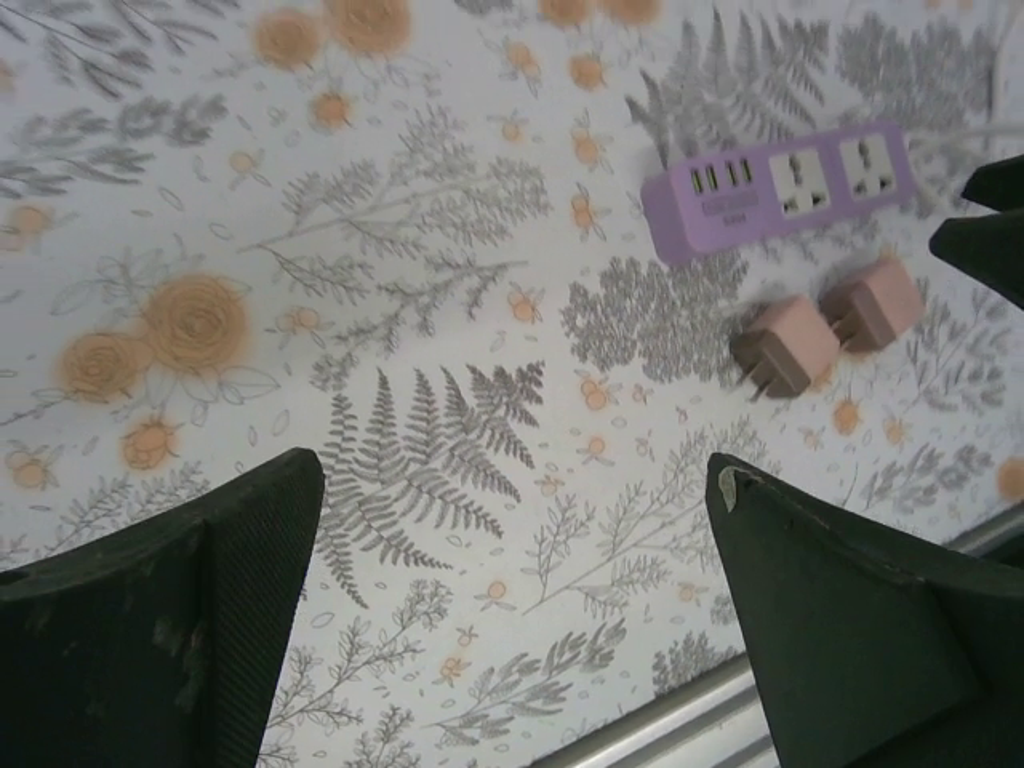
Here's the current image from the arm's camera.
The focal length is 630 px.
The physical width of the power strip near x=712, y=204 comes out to 4.9 cm.
